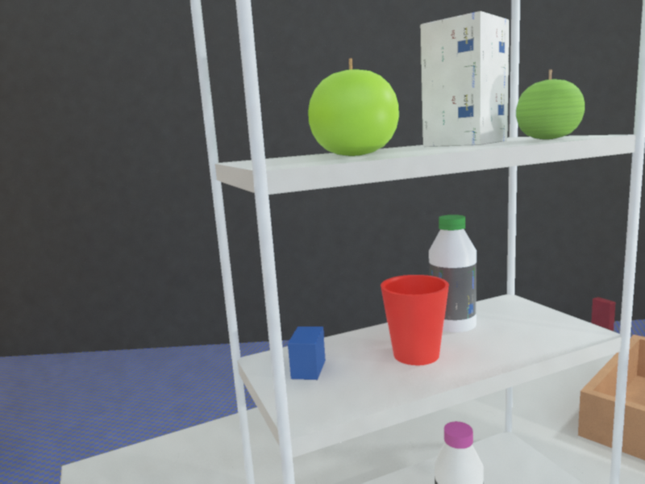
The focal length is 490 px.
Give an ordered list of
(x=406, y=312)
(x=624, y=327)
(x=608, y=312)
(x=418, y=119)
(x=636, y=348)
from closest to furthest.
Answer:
(x=406, y=312) → (x=624, y=327) → (x=636, y=348) → (x=608, y=312) → (x=418, y=119)

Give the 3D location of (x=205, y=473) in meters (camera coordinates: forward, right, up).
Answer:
(0.725, -0.171, -0.341)

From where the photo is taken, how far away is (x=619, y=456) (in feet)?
1.884

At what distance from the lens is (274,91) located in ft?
8.910

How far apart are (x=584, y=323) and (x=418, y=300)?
0.789 ft

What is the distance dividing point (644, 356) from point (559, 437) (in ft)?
0.905

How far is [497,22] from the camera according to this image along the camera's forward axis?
1.671ft

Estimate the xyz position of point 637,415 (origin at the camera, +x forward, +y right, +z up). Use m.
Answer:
(0.685, 0.437, -0.240)

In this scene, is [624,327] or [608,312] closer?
[624,327]

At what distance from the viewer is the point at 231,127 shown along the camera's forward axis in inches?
108.71

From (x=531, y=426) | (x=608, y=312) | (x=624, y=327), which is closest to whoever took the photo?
(x=624, y=327)

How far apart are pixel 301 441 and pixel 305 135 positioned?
2.479m

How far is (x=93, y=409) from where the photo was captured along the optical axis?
239.5 centimetres

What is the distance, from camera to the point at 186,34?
2.656m

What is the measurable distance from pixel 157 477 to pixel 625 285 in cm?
67.0

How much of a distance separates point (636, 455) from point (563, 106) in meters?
0.524

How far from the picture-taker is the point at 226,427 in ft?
2.744

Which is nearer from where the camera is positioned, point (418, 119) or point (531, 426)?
point (531, 426)

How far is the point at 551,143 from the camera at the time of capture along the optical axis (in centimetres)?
45.6

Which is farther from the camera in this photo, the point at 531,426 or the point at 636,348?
the point at 636,348

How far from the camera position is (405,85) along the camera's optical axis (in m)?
2.701

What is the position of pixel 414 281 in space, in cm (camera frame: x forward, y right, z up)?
(54.9, 10.2, -4.4)

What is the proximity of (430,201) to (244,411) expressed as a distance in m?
2.418
